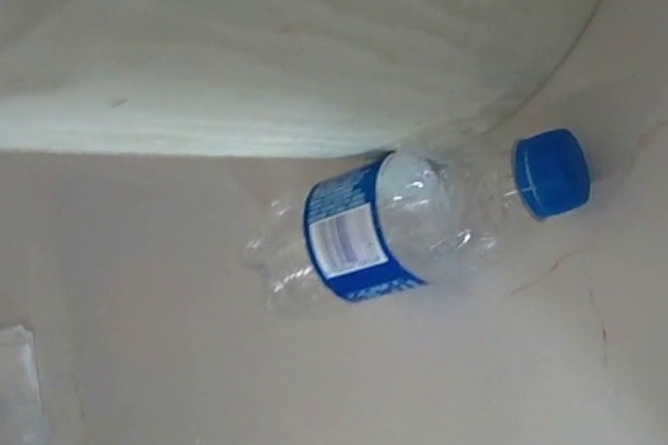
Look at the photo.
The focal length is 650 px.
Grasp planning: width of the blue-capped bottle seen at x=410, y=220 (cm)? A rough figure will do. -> 5 cm
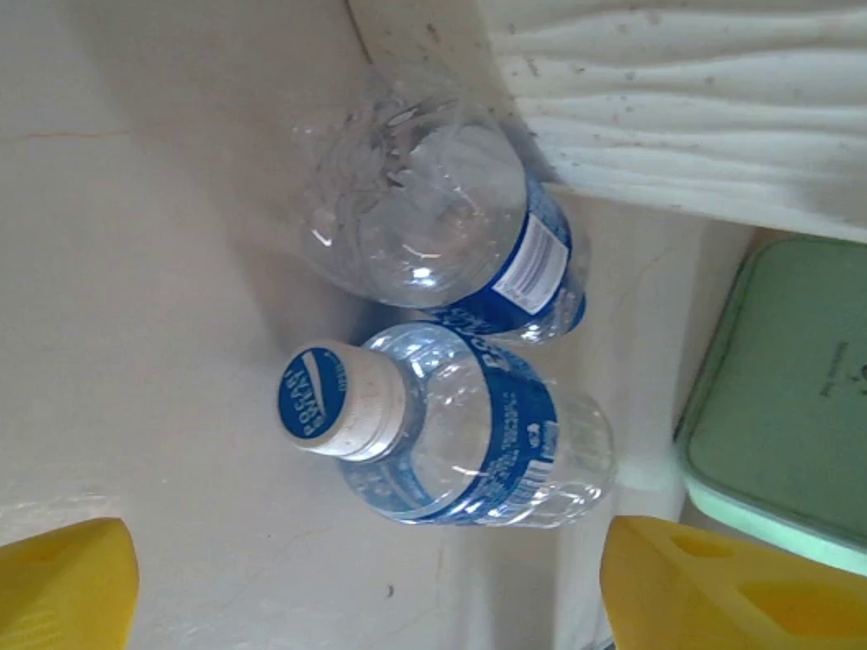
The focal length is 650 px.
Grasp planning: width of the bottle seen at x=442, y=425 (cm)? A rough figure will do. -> 6 cm
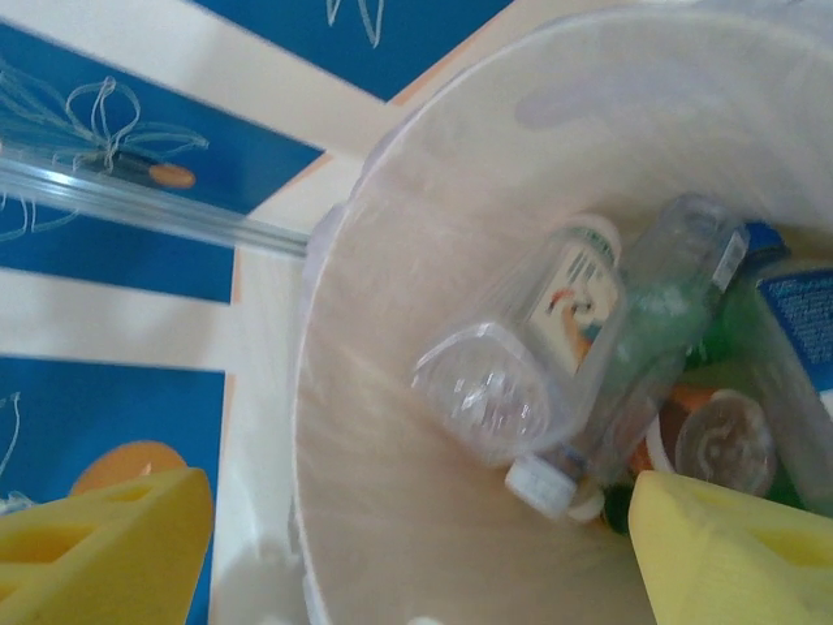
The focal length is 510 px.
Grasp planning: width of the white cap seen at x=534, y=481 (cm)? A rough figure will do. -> 2 cm
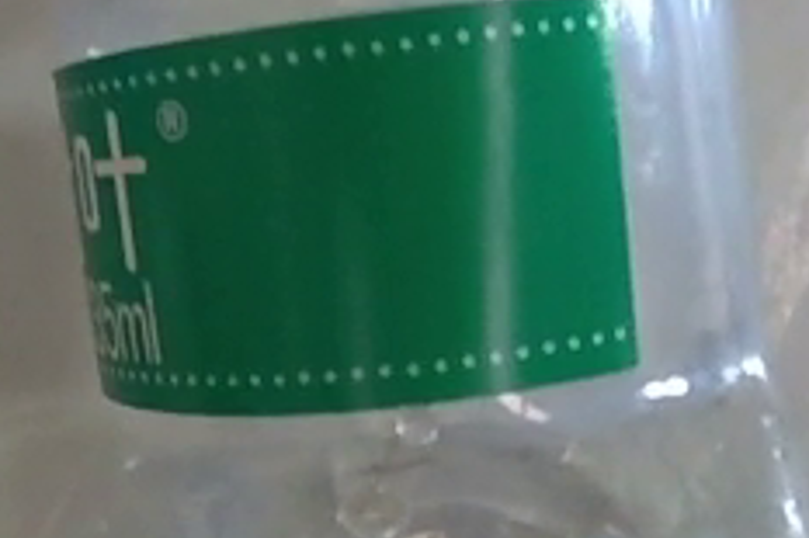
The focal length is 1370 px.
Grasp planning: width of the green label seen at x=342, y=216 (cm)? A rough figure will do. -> 2 cm
